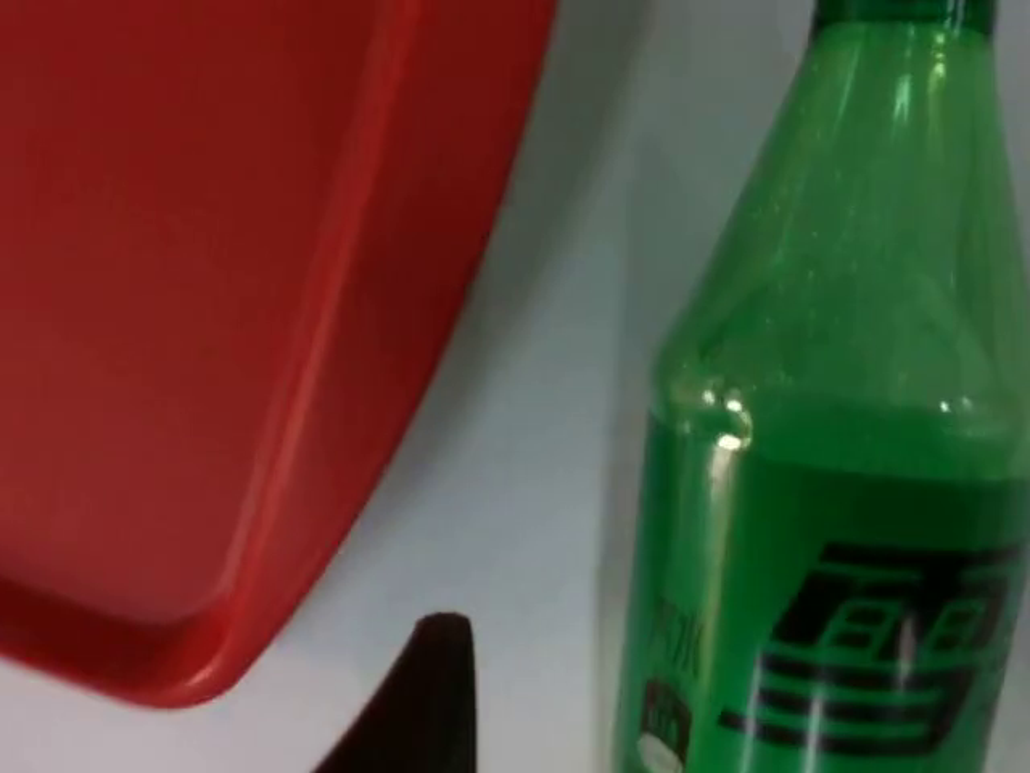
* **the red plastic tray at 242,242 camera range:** 19.0cm.
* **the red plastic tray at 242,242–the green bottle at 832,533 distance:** 12.3cm.
